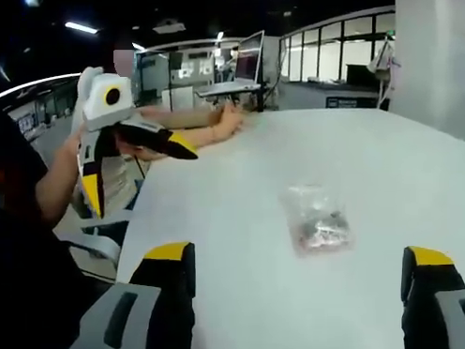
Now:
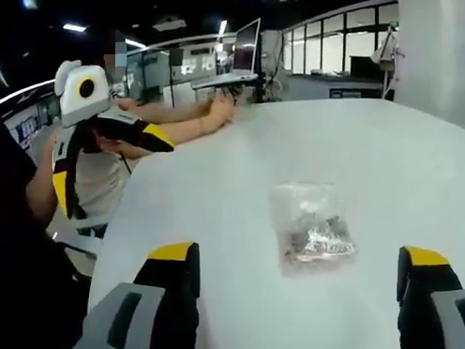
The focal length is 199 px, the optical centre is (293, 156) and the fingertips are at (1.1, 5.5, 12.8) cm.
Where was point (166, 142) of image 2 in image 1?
[190, 150]
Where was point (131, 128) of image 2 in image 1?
[155, 135]
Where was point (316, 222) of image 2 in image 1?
[321, 217]
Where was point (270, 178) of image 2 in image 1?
[276, 182]
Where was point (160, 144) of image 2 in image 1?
[184, 153]
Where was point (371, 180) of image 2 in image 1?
[366, 185]
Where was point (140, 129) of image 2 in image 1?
[164, 138]
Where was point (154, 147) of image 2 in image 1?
[178, 155]
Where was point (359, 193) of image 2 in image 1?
[356, 195]
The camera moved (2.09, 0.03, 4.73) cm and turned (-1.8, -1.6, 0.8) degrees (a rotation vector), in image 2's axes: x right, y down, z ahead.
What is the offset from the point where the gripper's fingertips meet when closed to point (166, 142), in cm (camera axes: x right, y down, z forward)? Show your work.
Same point in image 1: (190, 150)
Lens distortion: too large to triangulate
Estimated depth ≈ 22.4 cm
Right of the camera ≈ -16.8 cm
Down from the camera ≈ -1.9 cm
Offset = (right, down, depth) - fingertips = (-16.8, -1.9, 22.4) - (1.1, 5.5, 12.8) = (-17.9, -7.4, 9.6) cm
Would closing now pinch that exact spot? no
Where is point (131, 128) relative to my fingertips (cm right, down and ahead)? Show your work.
Same point in image 1: (155, 135)
Lens distortion: too large to triangulate
Estimated depth ≈ 20.2 cm
Right of the camera ≈ -22.0 cm
Down from the camera ≈ -3.9 cm
Offset = (right, down, depth) - fingertips = (-22.0, -3.9, 20.2) - (1.1, 5.5, 12.8) = (-23.1, -9.4, 7.4) cm
Would closing now pinch that exact spot? no
